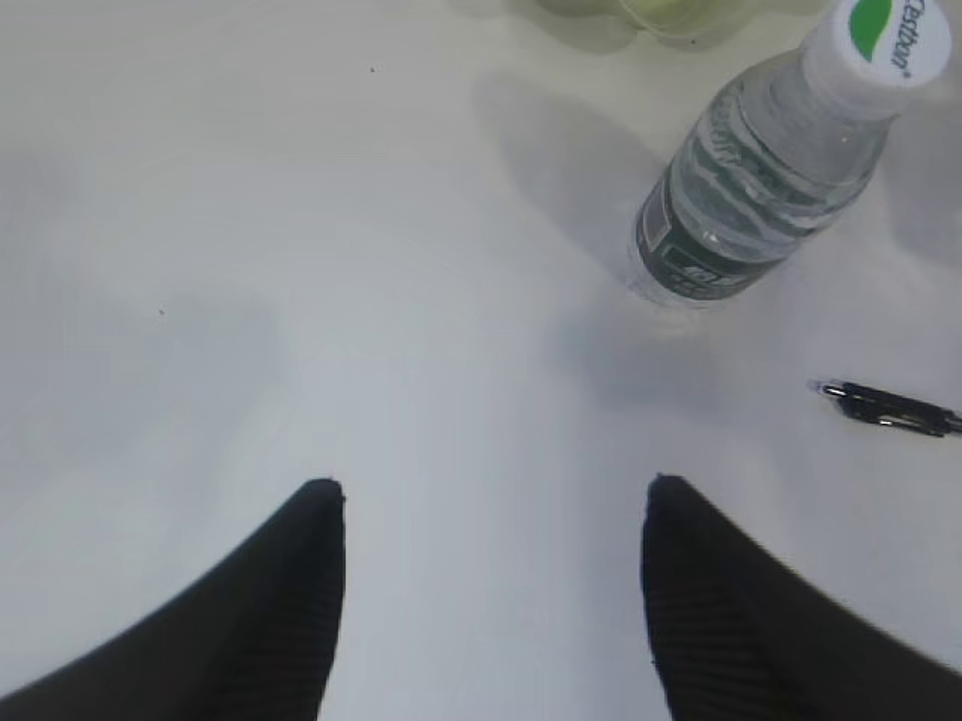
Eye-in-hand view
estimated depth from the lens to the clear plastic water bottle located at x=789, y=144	0.222 m.
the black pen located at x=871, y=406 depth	0.342 m.
